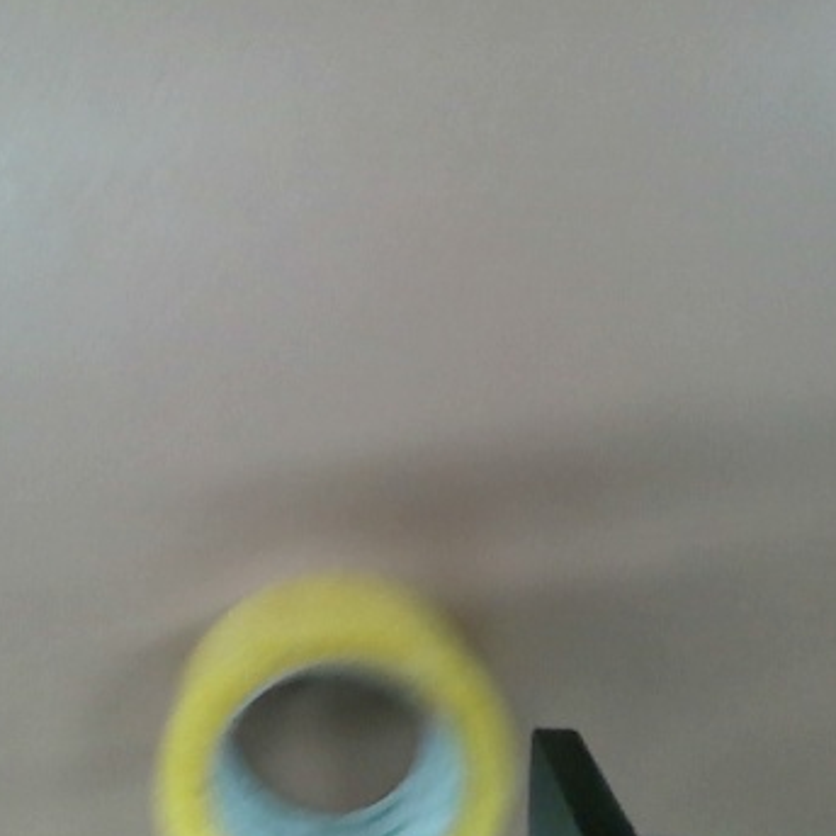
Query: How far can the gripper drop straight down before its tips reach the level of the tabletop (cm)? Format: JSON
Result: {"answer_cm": 17.4}
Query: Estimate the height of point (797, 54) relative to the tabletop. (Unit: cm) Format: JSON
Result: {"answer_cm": 0.0}
